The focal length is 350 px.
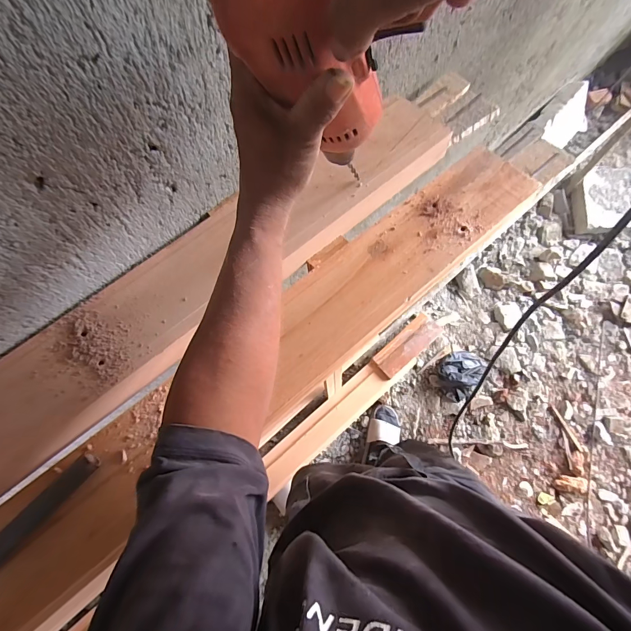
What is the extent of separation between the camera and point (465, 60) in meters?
0.607

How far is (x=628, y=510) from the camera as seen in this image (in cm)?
120.9

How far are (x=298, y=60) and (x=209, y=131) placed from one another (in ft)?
0.585

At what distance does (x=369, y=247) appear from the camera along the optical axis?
0.449m

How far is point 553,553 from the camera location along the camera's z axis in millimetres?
219

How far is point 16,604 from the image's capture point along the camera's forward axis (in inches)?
12.35

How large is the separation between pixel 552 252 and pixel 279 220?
1496 mm

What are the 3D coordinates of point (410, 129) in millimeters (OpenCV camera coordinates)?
(129, -254, 472)

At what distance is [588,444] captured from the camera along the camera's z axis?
1.244 metres

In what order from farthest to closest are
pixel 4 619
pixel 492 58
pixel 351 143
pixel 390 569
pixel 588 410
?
pixel 588 410
pixel 492 58
pixel 4 619
pixel 351 143
pixel 390 569

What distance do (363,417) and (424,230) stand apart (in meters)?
0.923

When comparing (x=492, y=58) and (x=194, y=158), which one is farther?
(x=492, y=58)

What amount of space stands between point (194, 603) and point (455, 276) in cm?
136.6

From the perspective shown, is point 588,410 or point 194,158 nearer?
point 194,158

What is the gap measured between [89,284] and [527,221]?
1.603 m

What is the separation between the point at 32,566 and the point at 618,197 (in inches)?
78.91

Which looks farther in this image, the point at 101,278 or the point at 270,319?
the point at 101,278

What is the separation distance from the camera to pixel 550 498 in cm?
120.8

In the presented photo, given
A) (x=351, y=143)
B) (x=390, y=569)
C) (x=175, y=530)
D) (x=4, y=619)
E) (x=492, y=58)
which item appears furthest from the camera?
(x=492, y=58)

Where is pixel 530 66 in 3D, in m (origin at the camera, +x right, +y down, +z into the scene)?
(0.551, -0.639, 0.888)

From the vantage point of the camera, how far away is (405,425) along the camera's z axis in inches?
49.07

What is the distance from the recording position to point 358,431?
1.232 metres

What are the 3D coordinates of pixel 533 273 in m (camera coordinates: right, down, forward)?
(0.891, -0.171, 1.418)
